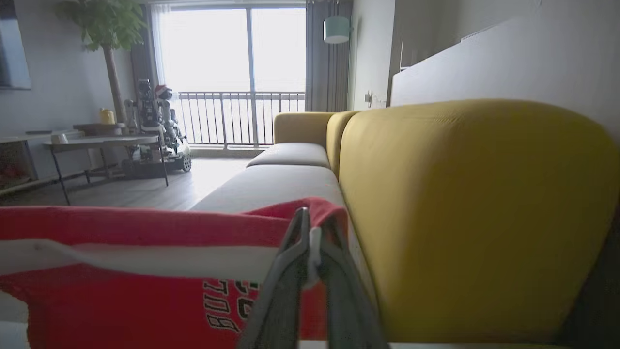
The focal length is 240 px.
Input: In this image, is the spot at pixel (193, 87) over 20ft away from the camera?
[a] No [b] Yes
Output: a
Input: Find the depth of the spot at pixel (535, 88).
[a] 1.5ft [b] 0.3ft [c] 0.7ft
Output: a
Input: Need depth of the spot at pixel (41, 118) from the camera.
[a] 6.7ft [b] 2.0ft [c] 1.1ft [d] 3.7ft
Output: a
